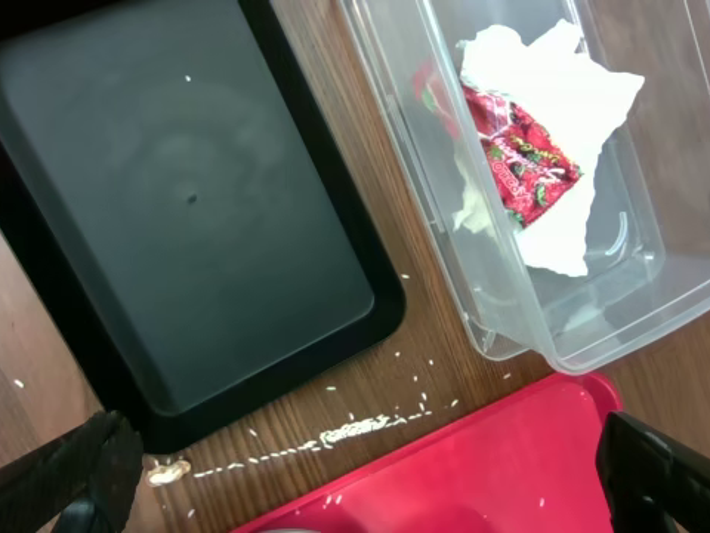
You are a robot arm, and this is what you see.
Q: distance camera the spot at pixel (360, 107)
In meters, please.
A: 0.338 meters
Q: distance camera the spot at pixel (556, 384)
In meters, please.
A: 0.380 meters
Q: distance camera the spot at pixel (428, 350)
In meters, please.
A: 0.356 meters
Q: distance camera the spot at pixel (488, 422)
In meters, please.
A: 0.368 meters
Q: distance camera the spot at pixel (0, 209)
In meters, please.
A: 0.280 meters
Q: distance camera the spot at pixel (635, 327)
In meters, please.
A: 0.283 meters
